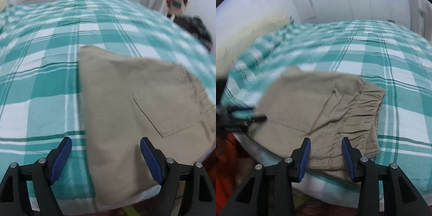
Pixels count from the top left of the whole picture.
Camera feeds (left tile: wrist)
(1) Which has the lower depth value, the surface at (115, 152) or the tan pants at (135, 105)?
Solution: the surface at (115, 152)
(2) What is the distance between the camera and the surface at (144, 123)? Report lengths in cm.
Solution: 14.7 centimeters
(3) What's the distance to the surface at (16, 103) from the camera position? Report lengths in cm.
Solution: 14.9 centimeters
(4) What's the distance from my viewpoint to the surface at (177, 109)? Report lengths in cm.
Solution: 16.5 centimeters
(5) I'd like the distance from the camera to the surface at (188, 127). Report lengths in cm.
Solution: 15.0 centimeters
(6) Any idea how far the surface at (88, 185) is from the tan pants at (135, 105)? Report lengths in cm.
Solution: 12.7 centimeters
